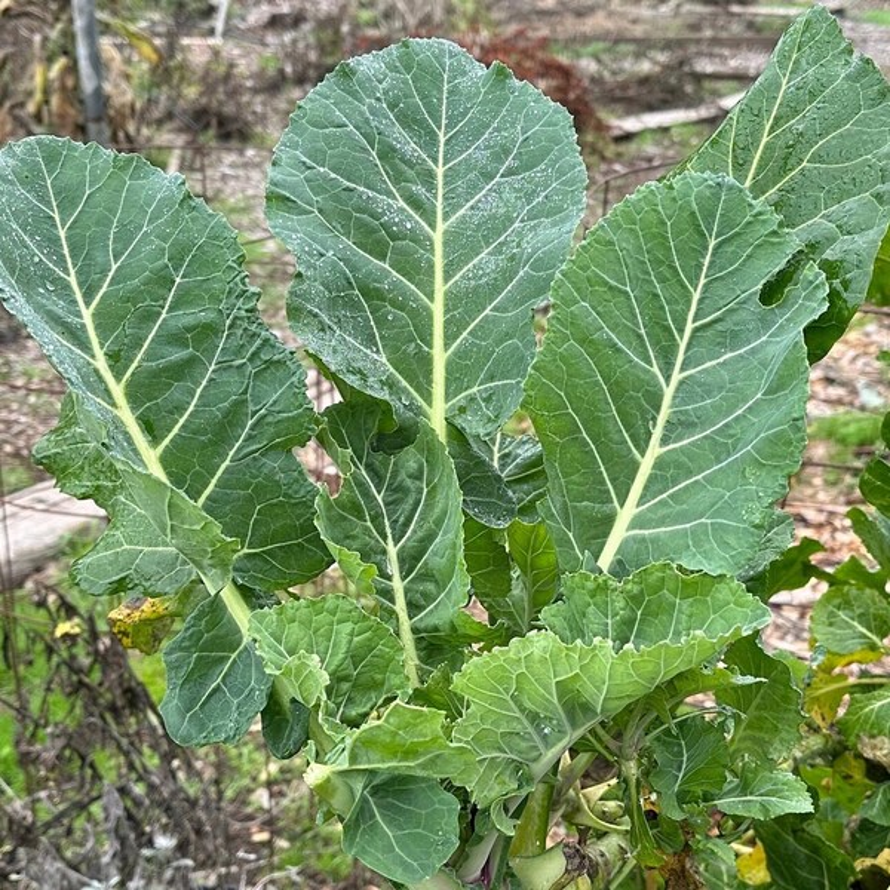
Query: how far away is the large green leaf at (424,227) from the camera in this shot
(Unit: feet) Roughly is fine. Leave out the unit.
Result: 4
Query: Estimate the camera's range to the yellowing leaf at (143,623). (Unit: feet) Roughly is fine. Leave out the unit.
Result: 4
Query: I'd like the distance from the camera to the broad collard leaf at (672,381). (Unit: feet) Roughly is fine. Leave out the unit.
Result: 4
Query: Is the surface at (141,453) at less than 2.4 feet from the camera?
Result: no
Query: What depth would a depth sensor at the camera report for the surface at (537,545), in feet? Roughly is fine. Leave out the unit.
Result: 4
Query: The surface at (226,254): less than 5 feet from camera?
Result: yes
